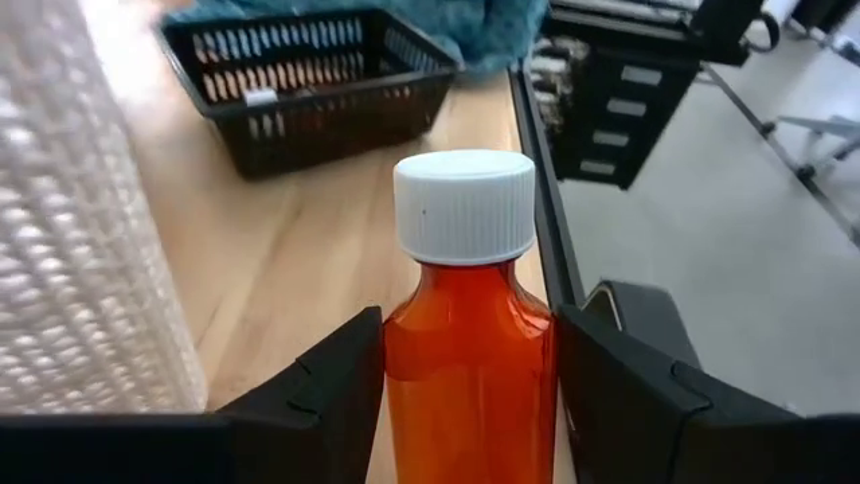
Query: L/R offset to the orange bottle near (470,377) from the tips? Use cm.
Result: Left 0.2cm
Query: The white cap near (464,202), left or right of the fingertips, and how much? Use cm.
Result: Left 0.4cm
